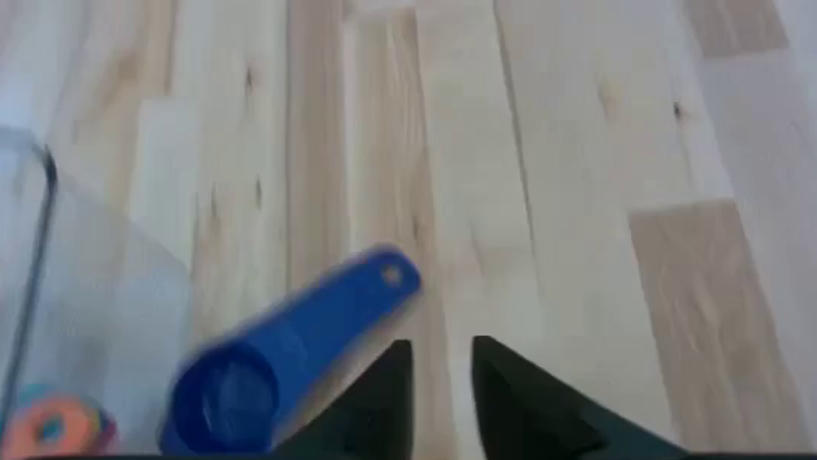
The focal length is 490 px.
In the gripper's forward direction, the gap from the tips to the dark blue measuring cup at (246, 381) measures eighty-nine millimetres.
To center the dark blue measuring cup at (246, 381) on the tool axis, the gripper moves seventy-seven millimetres to the left and sixty-two millimetres down.
